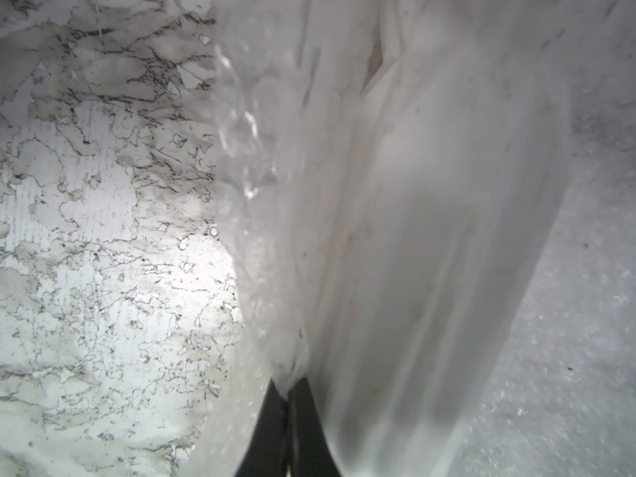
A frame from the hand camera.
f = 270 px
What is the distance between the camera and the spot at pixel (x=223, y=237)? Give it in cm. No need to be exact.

15 centimeters.

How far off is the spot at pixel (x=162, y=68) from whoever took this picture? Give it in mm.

That's 126 millimeters.

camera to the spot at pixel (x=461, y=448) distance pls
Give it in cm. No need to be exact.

Close to 21 centimeters.

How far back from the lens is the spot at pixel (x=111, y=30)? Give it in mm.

The spot at pixel (x=111, y=30) sits about 119 millimeters away.

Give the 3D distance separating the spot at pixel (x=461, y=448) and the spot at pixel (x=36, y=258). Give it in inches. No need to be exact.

Roughly 12 inches.

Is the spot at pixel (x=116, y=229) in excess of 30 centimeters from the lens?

no

